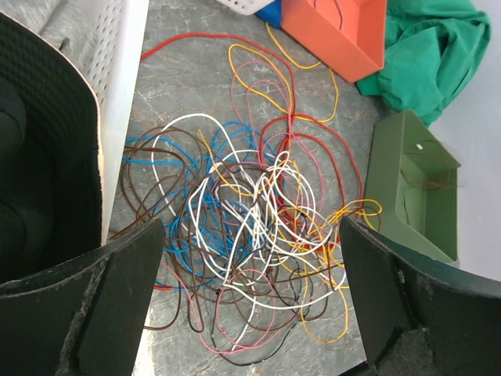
- Would a gripper entering from the right border of the photo reach the orange tray at pixel (352, 50) sooner than one entering from the left border?
- yes
- In an unaltered print of this photo, which half, left or right, should you tell a friend to check for the part of the white basket at pixel (119, 19)?
- left
